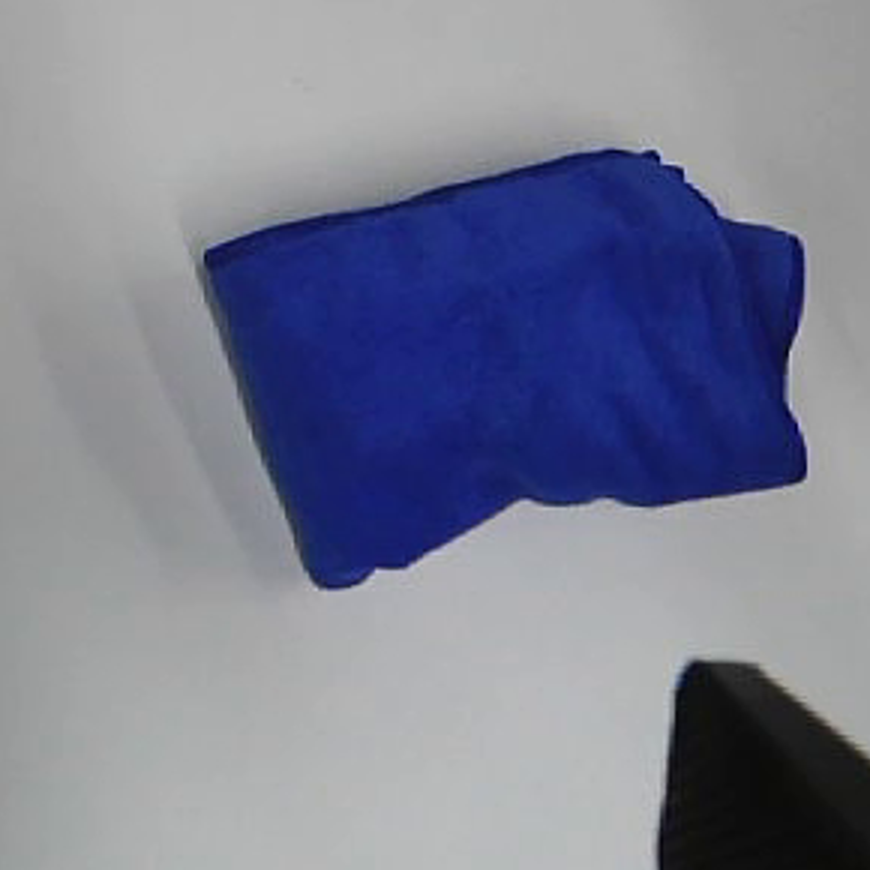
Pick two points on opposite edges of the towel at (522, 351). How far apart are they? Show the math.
True span ≈ 10.0 cm
Opposite edges: (483, 178), (558, 506)
Span in pixels = sqrt((558 - 483)^2 + (506 - 178)^2) = 336 px
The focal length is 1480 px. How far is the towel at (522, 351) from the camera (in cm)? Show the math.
Distance = focal length * true span / span in pixels = 1480 * 10.0 / 336 = 44.0 cm
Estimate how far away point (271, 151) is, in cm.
46.6
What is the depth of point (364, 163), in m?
0.47
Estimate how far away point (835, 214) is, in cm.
52.5
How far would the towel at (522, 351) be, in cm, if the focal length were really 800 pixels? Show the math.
Distance = focal length * true span / span in pixels = 800 * 10.0 / 336 = 23.8 cm
